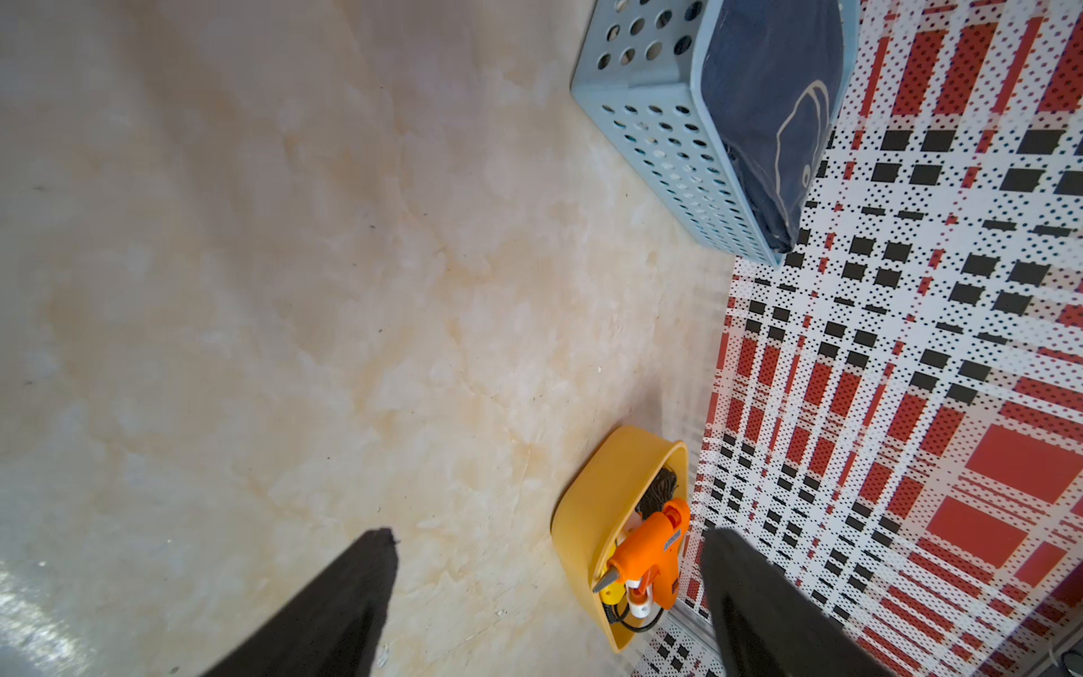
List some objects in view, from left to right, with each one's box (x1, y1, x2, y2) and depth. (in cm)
1. yellow plastic container: [551, 426, 688, 653], 33.7 cm
2. light blue plastic basket: [571, 0, 860, 265], 18.8 cm
3. orange toy gun: [593, 499, 690, 610], 33.4 cm
4. dark blue fabric bag: [701, 0, 844, 252], 25.3 cm

